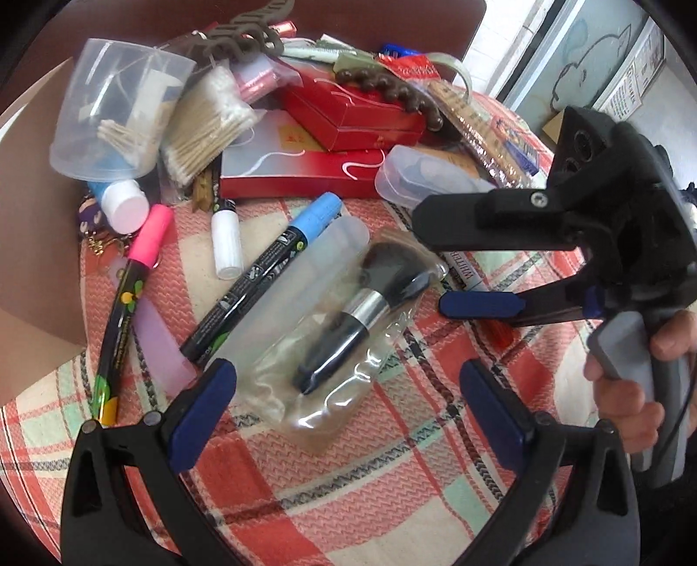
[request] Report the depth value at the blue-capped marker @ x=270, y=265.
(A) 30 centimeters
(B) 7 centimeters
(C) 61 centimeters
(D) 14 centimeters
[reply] D
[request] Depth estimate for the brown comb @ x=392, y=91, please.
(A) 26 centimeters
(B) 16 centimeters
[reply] B
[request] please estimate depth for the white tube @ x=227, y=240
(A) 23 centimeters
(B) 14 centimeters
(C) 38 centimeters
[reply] B
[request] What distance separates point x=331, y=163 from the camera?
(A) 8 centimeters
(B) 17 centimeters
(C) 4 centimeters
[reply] B
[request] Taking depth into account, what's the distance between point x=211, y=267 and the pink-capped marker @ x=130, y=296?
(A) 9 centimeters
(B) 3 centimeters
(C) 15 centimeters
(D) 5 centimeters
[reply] D
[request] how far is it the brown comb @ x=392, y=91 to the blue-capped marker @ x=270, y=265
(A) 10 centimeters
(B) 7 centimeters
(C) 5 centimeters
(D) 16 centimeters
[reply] D
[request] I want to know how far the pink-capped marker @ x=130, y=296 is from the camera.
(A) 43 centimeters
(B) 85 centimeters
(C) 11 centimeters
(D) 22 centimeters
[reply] C
